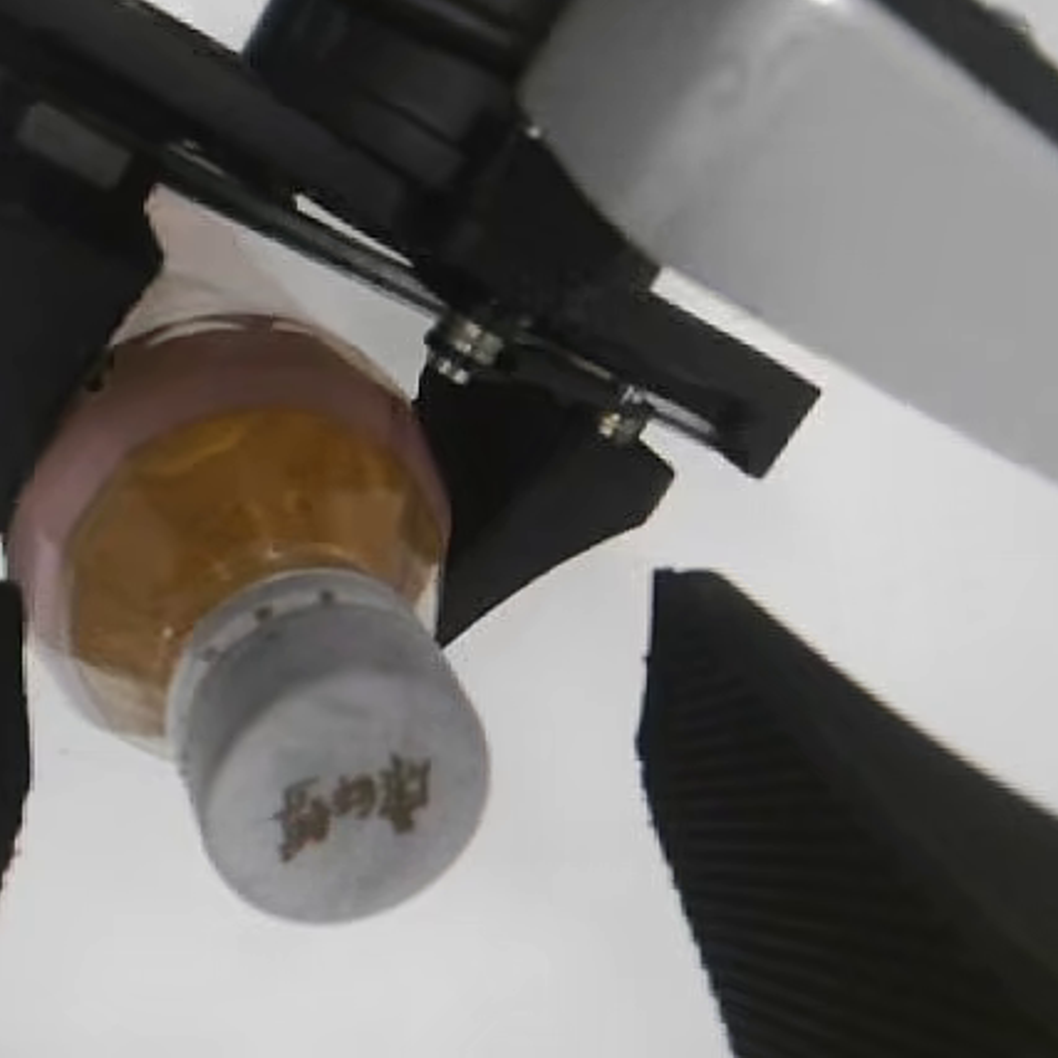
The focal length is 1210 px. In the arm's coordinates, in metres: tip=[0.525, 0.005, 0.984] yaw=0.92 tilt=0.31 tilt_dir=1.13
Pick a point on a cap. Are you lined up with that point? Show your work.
Cap: pixel (328, 734)
Going straight down, the gripper lands at: (346, 674)
Error right in the picture ~ -0.004 m
Error up in the picture ~ -0.003 m
Picture right, in the arm's axes = (cos(yaw), sin(yaw)) = (cos(0.92), sin(0.92)) = (0.606, 0.796)
Picture up, in the arm's axes = (-sin(yaw), cos(yaw)) = (-0.796, 0.606)
Move = error right * picture right + error up * picture up = -0.004 * (0.606, 0.796) + (-0.003) * (-0.796, 0.606) = (0.000, -0.005) m
Target = tip + move = (0.525, 0.005) + (0.000, -0.005) = (0.525, 0.000) m
Distance to move = sqrt(0.000**2 + (-0.005)**2) = 0.005 m
Lined up (within 0.02 m)? 0.005 < 0.02, so yes
